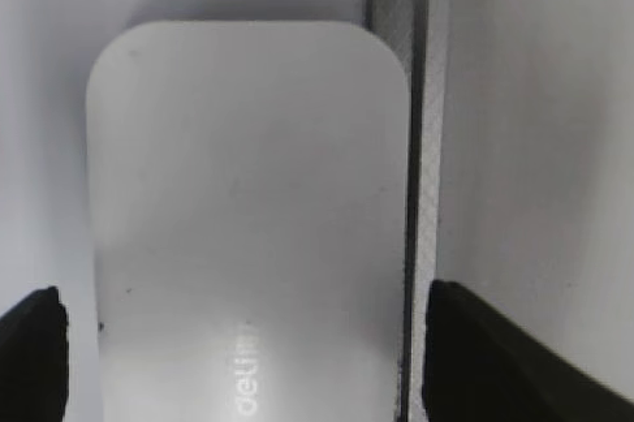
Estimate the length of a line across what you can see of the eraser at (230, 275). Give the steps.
True size ≈ 6.4 cm
Edge pixels: (96, 275), (402, 275)
Apparent size = 402 - 96 = 306 px
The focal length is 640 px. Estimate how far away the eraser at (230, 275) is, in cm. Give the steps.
Depth = focal length × true size / apparent size = 640 × 6.4 / 306 = 13.4 cm
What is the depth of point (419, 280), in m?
0.165
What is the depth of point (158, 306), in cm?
13.5
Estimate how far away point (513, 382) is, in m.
0.084
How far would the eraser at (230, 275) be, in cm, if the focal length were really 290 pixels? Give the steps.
Depth = focal length × true size / apparent size = 290 × 6.4 / 306 = 6.1 cm
